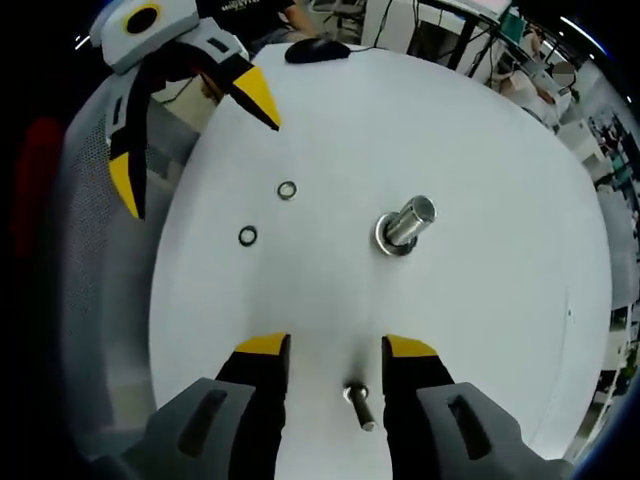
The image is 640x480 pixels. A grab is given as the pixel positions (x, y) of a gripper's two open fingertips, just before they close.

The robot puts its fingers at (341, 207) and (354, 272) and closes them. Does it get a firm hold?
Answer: No

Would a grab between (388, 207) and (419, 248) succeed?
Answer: Yes

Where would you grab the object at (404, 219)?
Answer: [[384, 206], [423, 249]]

